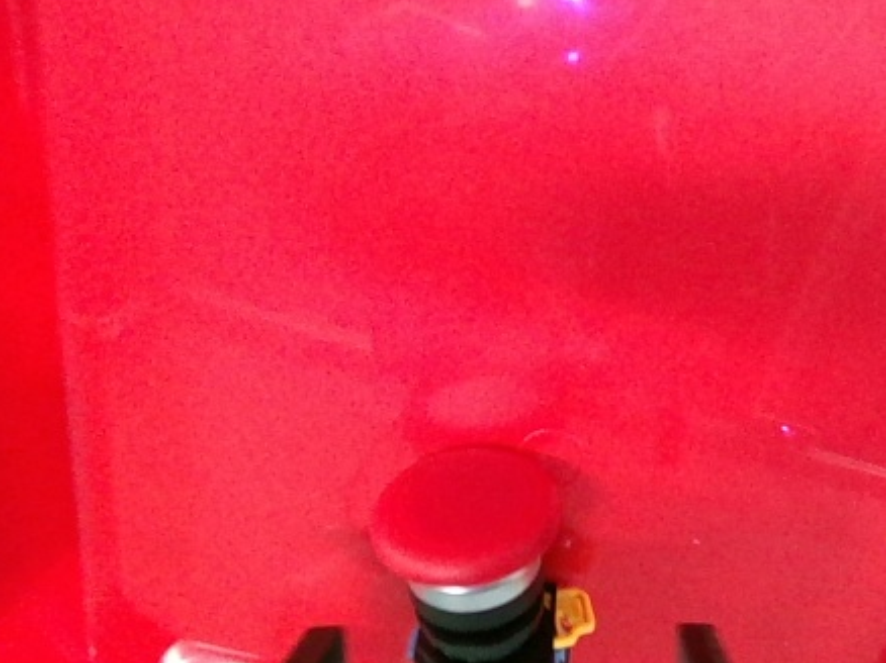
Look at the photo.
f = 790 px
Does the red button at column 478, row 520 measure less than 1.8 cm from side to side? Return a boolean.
False

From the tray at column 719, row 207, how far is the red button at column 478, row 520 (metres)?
Best guess: 0.078 m.

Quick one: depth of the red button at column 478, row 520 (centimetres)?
About 16.0 cm.

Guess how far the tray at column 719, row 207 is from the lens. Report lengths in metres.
I'd estimate 0.145 m.

